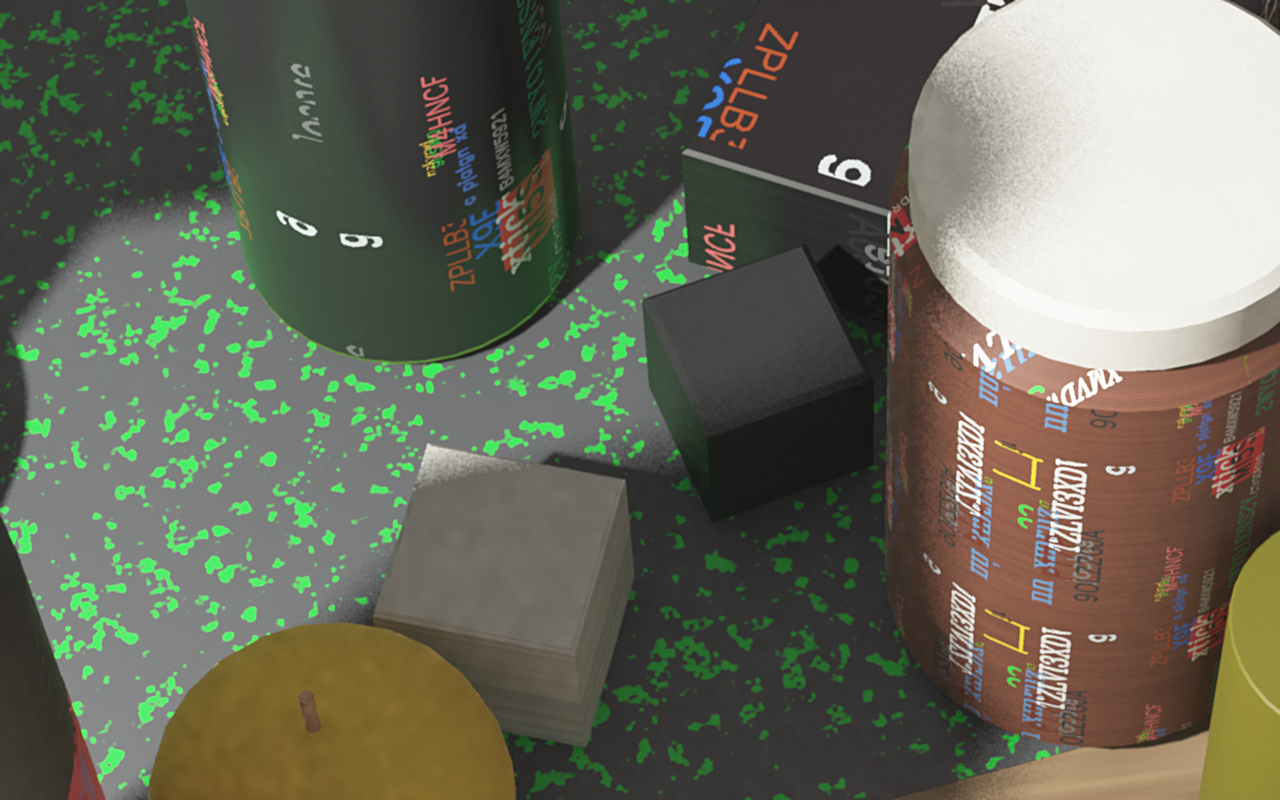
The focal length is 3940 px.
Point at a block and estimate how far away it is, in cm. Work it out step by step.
Position in the image: (515, 584)
Opposite edges: (477, 690), (540, 464)
Apparent size = √((540 - 477)² + (690 - 464)²) = 235 px
Actual size ≈ 4.2 cm
Depth = focal length · actual size / apparent size = 3940 · 4.2 / 235 = 70.4 cm
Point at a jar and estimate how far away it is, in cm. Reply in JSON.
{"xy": [1085, 361], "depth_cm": 60.0}
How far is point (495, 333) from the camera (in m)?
0.75
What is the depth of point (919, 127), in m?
0.61
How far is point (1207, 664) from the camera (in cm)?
68.3
